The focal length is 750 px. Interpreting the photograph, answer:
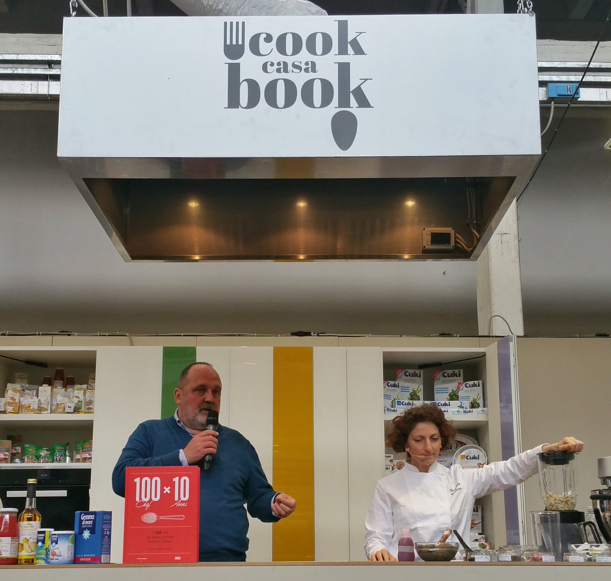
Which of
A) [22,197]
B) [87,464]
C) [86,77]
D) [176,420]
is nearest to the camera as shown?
[86,77]

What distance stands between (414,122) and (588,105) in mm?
3168

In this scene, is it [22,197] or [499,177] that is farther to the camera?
[22,197]

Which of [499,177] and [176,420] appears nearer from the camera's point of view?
[499,177]

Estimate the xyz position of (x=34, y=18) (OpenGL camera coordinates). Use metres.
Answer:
(-1.64, 1.66, -4.58)

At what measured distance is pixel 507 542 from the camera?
3750mm

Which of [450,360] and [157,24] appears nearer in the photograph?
[157,24]

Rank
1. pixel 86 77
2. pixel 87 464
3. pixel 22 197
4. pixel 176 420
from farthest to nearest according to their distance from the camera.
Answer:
pixel 22 197, pixel 87 464, pixel 176 420, pixel 86 77

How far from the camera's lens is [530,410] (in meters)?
4.41

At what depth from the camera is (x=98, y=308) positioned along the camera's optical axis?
4.90m

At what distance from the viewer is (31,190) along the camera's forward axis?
4980mm

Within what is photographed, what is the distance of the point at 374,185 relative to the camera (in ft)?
8.55

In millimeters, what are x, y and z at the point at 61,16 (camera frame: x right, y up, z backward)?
(-1486, 1671, -4586)

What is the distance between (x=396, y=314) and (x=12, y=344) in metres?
2.37

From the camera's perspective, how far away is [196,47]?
76.1 inches

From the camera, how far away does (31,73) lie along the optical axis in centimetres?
444

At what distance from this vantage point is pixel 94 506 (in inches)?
149

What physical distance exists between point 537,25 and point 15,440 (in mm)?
3811

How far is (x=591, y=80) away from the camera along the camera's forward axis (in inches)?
174

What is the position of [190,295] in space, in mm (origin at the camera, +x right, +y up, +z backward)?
(-752, -33, -4934)

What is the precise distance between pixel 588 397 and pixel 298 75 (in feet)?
10.5

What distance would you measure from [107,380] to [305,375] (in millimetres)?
1042

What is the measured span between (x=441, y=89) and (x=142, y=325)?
3.39m
